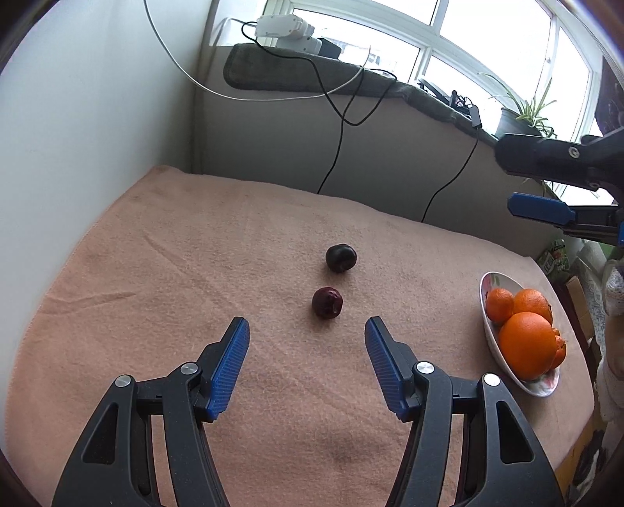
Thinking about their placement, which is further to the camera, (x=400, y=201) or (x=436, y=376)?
(x=400, y=201)

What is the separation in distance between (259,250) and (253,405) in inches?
5.31

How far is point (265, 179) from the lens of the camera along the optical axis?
0.440m

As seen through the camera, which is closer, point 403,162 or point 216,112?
point 216,112

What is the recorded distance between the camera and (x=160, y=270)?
0.173 m

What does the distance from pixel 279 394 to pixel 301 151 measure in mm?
388

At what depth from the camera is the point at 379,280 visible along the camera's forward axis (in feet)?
0.748

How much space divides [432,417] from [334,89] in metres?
0.391

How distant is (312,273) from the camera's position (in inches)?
8.50

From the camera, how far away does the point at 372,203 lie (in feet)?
1.537

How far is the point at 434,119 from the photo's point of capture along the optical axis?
1.146 ft

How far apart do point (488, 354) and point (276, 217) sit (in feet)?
0.921

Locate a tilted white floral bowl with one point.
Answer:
(492,335)

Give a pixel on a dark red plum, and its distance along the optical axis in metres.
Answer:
(327, 302), 0.177 metres

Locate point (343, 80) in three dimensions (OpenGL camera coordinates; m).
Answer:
(0.060, 0.297, -0.312)

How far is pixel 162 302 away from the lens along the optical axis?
0.510ft

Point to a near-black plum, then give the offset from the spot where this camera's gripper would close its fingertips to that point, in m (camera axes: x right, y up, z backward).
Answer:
[341, 258], offset (0.031, 0.036, -0.082)

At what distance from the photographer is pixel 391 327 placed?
7.55 inches

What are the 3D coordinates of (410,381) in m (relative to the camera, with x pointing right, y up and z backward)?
(0.034, -0.040, -0.067)

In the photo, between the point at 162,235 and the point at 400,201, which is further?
the point at 400,201
